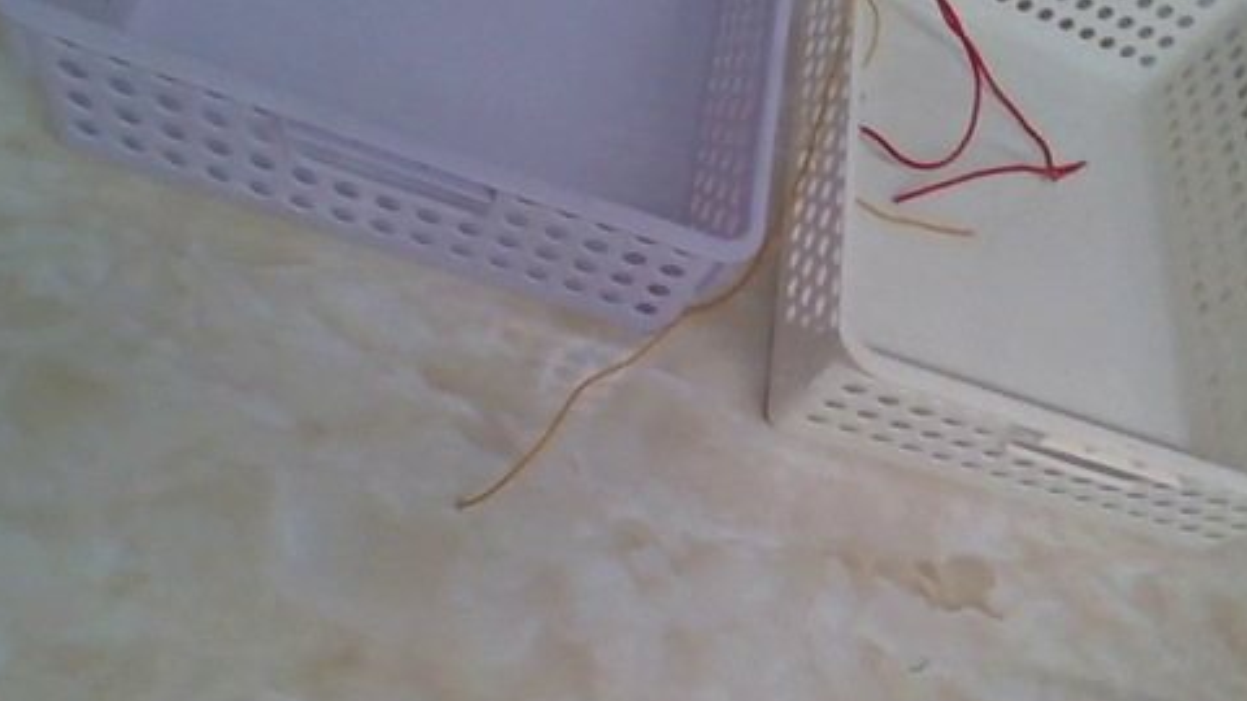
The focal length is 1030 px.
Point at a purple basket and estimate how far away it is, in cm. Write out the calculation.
Location: (380, 206)
Edges: (40, 79), (783, 79)
Apparent size = 783 - 40 = 743 px
Physical size ≈ 25.7 cm
Distance = focal length × physical size / apparent size = 1030 × 25.7 / 743 = 35.6 cm
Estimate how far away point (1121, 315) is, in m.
0.539
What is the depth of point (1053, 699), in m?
0.432
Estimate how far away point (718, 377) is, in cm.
43.4
